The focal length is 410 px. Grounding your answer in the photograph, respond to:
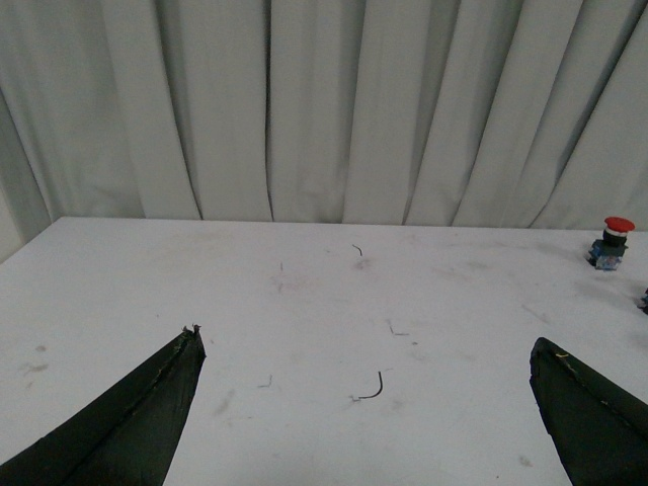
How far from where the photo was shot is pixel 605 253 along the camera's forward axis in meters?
0.59

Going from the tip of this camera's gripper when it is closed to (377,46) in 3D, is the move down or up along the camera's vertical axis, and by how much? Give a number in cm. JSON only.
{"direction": "up", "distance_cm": 28.8}

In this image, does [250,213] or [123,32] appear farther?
[250,213]

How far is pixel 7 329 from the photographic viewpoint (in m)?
0.46

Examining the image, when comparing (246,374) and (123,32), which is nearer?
(246,374)

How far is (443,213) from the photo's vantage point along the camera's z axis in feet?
2.28

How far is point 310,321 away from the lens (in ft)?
1.60

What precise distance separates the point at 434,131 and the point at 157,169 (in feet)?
1.40

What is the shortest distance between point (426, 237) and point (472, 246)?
74mm

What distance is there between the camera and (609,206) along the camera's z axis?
26.79 inches

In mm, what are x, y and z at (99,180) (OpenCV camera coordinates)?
(-368, -112, 656)

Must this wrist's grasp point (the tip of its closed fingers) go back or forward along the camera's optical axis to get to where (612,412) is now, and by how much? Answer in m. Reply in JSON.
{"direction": "back", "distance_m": 0.027}

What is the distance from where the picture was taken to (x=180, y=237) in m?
0.65

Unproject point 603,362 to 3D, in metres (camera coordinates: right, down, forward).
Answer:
(0.312, 0.127, 0.447)

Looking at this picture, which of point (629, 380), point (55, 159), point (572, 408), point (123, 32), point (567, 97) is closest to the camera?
point (572, 408)

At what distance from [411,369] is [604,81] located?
497 mm

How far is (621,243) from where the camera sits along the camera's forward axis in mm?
586

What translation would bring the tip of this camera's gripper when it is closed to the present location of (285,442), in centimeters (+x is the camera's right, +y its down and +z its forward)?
(-4.3, 14.7, 24.8)

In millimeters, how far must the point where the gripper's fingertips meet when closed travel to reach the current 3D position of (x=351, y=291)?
445

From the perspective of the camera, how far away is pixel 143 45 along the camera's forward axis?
1.719ft

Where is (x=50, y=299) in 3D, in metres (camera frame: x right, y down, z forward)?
(-0.348, 0.063, 0.507)

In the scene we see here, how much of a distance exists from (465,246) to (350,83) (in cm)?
31.1

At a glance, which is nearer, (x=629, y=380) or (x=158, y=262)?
(x=629, y=380)

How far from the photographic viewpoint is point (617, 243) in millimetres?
586

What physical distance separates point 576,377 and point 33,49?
2.269ft

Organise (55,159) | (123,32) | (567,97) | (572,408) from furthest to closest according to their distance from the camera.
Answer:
(55,159), (567,97), (123,32), (572,408)
